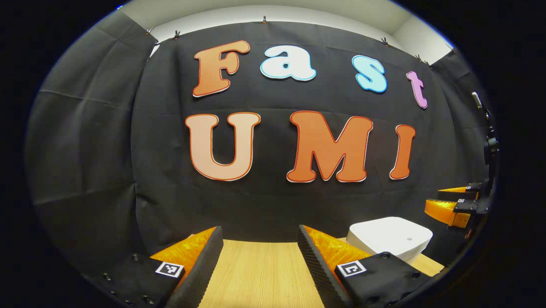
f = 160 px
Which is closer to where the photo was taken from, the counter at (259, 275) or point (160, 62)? the counter at (259, 275)
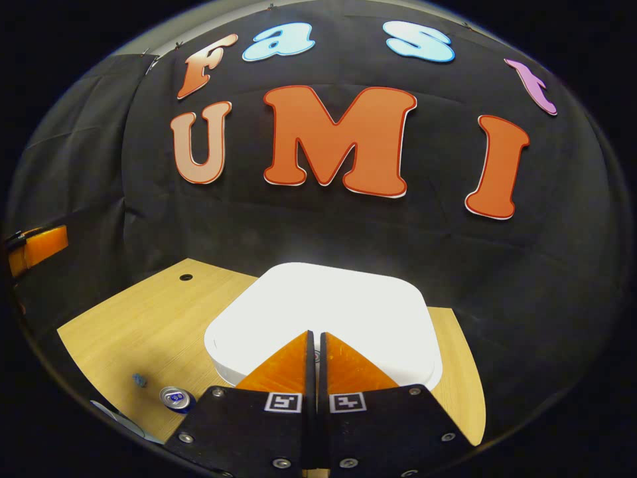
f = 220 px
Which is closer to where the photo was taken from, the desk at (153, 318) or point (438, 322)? the desk at (153, 318)
